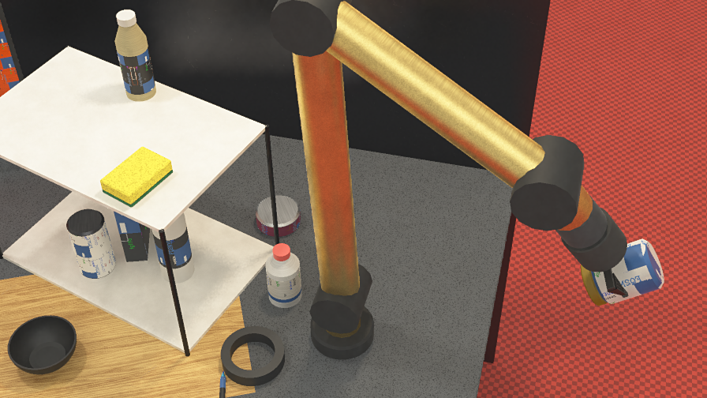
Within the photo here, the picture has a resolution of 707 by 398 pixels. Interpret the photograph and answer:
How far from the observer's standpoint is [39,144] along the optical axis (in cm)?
161.0

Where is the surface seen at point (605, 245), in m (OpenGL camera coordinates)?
(0.337, -0.062, -1.322)

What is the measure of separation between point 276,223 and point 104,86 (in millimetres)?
386

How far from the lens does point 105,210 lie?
1.93m

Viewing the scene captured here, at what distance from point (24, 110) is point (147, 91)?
8.24 inches

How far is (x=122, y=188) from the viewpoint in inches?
58.98

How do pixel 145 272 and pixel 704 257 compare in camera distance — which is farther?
pixel 704 257

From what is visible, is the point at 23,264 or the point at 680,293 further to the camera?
the point at 680,293

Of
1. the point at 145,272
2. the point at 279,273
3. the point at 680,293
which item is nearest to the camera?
the point at 279,273

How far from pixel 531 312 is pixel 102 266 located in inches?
47.84

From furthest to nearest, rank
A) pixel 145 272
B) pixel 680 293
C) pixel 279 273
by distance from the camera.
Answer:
pixel 680 293
pixel 145 272
pixel 279 273

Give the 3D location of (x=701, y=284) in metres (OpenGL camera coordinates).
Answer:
(0.926, -0.228, -2.626)

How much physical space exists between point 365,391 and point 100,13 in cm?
92.6

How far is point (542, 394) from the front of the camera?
2387 millimetres

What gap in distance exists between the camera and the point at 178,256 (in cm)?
174.6

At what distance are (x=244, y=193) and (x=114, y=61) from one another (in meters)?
0.40

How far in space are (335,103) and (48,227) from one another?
0.82 meters

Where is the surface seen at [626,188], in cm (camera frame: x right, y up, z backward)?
(79.6, 3.1, -288.6)

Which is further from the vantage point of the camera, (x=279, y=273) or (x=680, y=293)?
(x=680, y=293)

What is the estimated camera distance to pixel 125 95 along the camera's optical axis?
1.70 metres

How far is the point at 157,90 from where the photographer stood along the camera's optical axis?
170.6 centimetres

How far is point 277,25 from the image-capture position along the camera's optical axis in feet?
4.02

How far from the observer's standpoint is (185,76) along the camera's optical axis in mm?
2032
